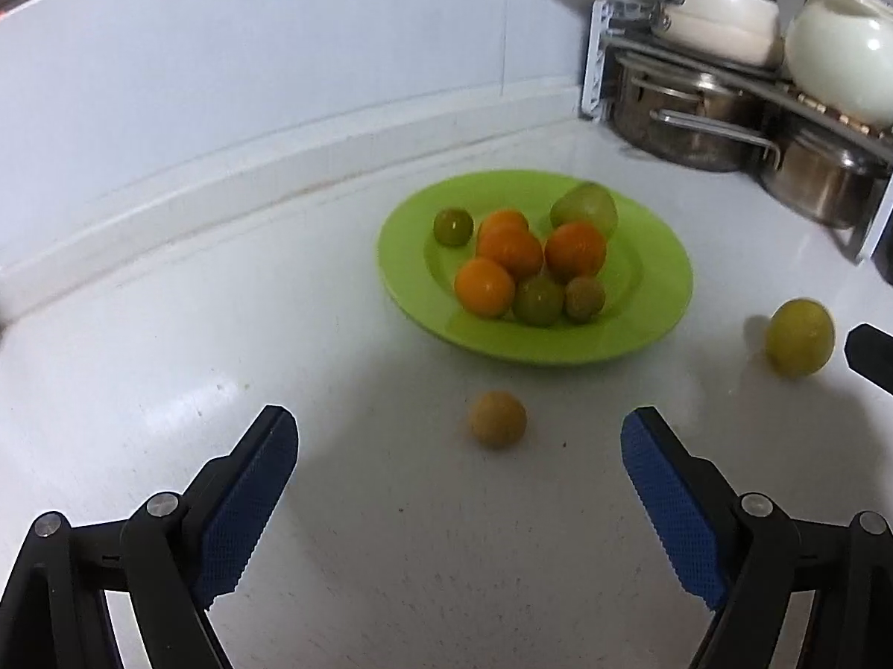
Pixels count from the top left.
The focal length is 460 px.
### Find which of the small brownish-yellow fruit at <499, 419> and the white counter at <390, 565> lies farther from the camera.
The small brownish-yellow fruit.

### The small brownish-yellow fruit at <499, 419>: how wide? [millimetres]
28 millimetres.

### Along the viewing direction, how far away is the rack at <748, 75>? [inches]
15 inches.

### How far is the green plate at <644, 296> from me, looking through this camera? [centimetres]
28 centimetres.

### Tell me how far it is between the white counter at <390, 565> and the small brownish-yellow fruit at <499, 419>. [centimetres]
8 centimetres.

